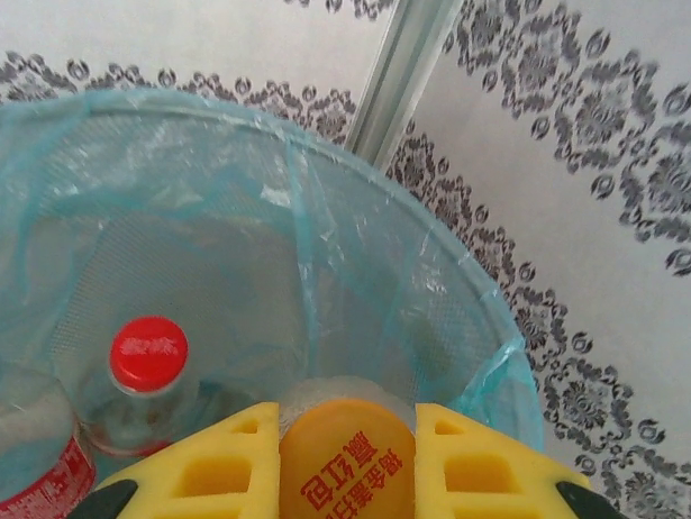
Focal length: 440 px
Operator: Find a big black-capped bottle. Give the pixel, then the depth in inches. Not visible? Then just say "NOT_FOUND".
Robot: NOT_FOUND
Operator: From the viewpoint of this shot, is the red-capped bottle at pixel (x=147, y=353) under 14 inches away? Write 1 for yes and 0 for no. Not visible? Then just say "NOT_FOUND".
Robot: 1
